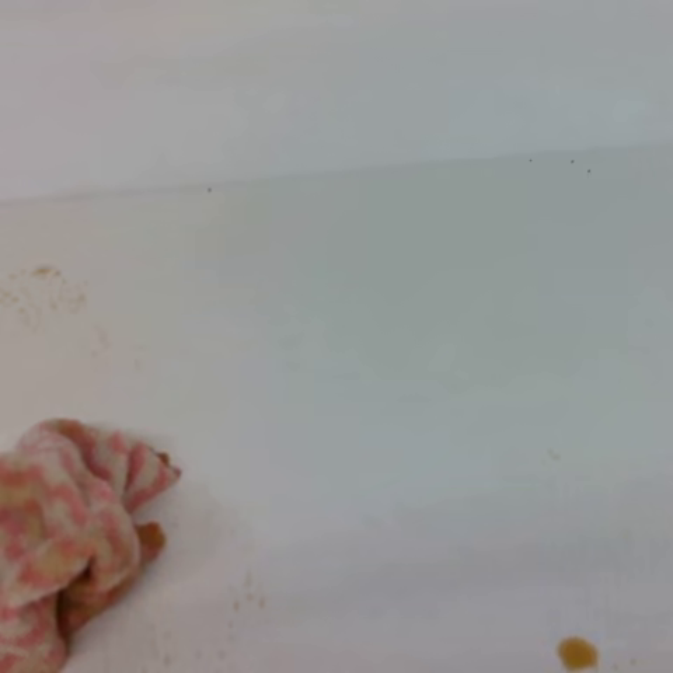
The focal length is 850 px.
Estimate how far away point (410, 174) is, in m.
0.586
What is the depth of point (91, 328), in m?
0.446
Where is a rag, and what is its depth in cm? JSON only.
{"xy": [70, 548], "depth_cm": 28.4}
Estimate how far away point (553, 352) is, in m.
0.431
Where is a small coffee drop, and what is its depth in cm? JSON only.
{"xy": [575, 652], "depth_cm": 29.7}
